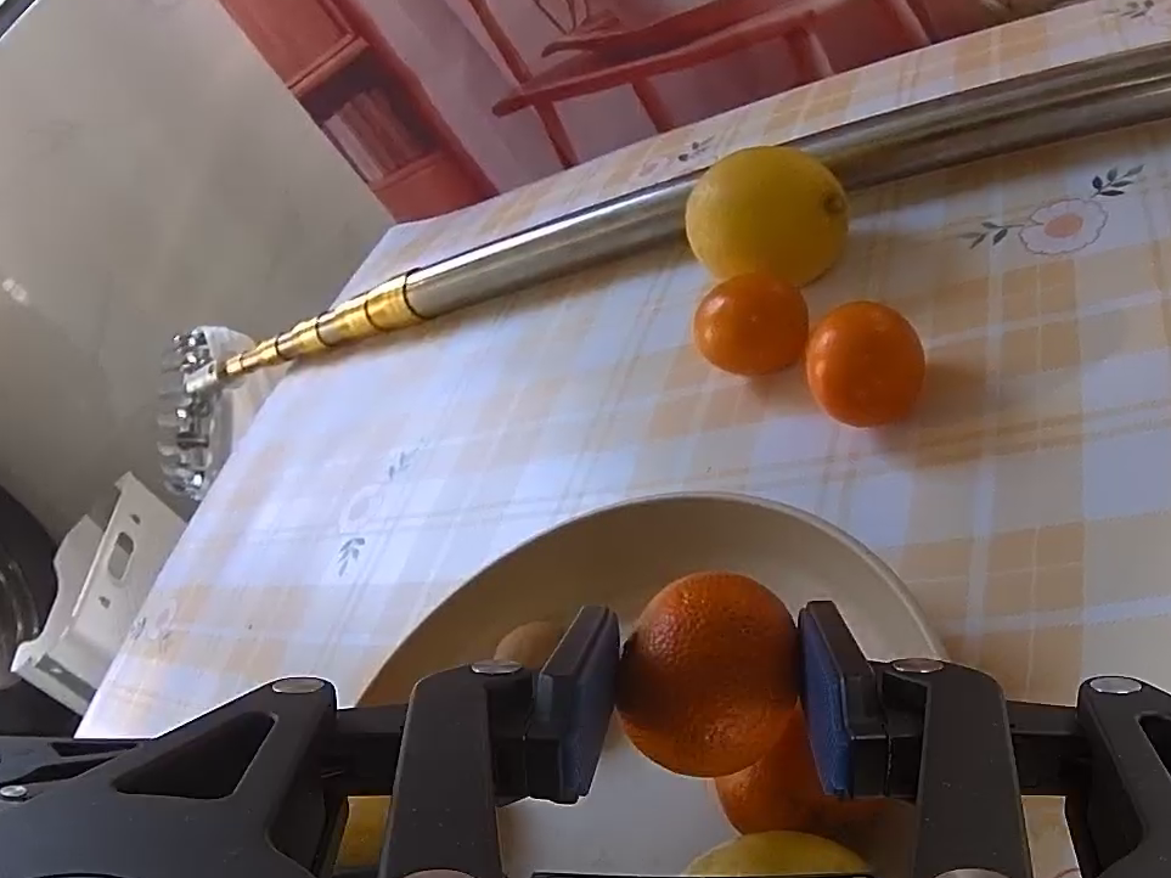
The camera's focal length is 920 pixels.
Operator: The lemon seen at (x=765, y=208): how wide?
Robot: ~0.059 metres.
Operator: Check whether the width of the small orange seen at (x=867, y=356) is under 0.01 metres.
Robot: No.
Operator: distance camera the cream plate
Robot: ~0.214 metres.
